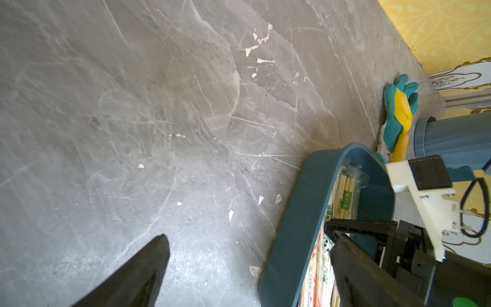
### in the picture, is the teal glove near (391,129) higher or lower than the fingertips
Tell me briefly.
The teal glove near (391,129) is higher in the picture.

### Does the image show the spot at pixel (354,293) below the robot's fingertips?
Yes.

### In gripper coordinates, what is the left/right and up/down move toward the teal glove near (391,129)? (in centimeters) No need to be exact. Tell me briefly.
Move 31 centimetres right and 4 centimetres down.

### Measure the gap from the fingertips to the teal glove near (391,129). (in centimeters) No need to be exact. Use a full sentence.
Measured at the fingertips, my distance to the teal glove near (391,129) is 42 centimetres.

